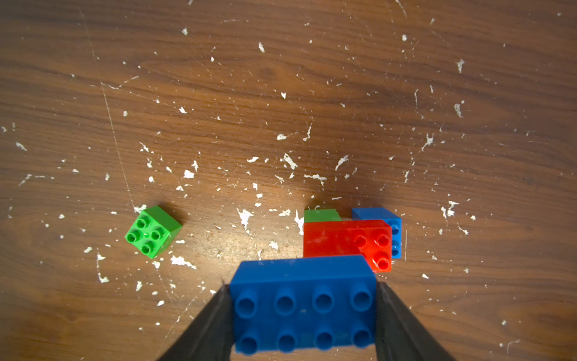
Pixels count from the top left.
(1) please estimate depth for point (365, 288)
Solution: Roughly 82 mm from the viewpoint.
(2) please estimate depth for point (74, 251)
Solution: Roughly 209 mm from the viewpoint.
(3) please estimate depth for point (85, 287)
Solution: Roughly 213 mm from the viewpoint.
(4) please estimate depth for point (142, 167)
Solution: Roughly 199 mm from the viewpoint.
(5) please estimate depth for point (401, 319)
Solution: Roughly 70 mm from the viewpoint.
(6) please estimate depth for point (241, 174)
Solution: Roughly 198 mm from the viewpoint.
